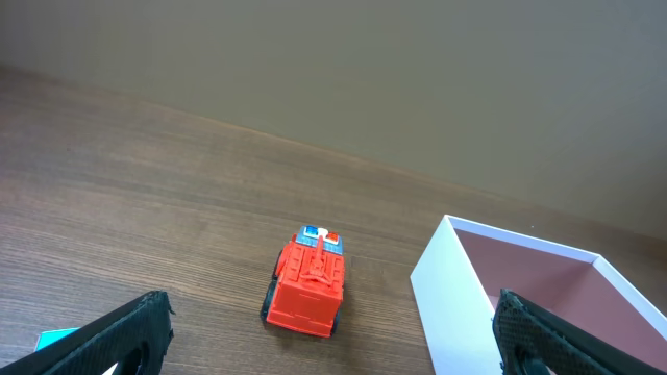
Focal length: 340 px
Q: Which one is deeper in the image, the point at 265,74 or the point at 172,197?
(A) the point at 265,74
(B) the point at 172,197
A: A
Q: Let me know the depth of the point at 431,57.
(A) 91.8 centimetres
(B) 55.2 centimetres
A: B
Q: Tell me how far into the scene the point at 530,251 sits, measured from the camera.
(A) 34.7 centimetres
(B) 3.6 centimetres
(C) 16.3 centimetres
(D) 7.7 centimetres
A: A
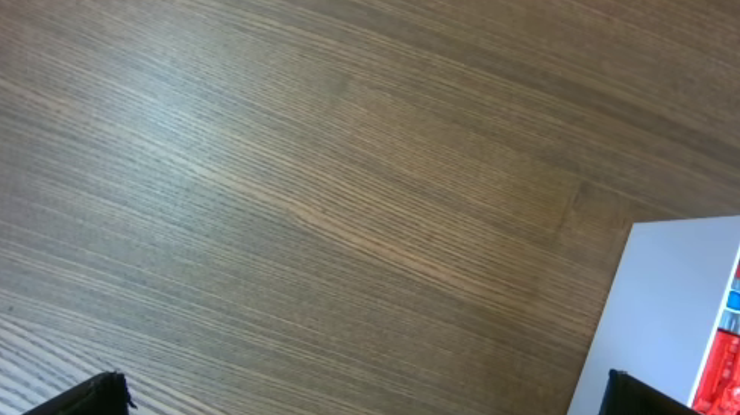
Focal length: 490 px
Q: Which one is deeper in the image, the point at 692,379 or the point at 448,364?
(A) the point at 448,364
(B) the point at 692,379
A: A
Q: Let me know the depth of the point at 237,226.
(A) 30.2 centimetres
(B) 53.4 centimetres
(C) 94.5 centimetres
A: A
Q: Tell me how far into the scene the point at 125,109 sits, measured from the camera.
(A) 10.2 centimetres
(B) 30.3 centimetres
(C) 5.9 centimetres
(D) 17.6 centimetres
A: B
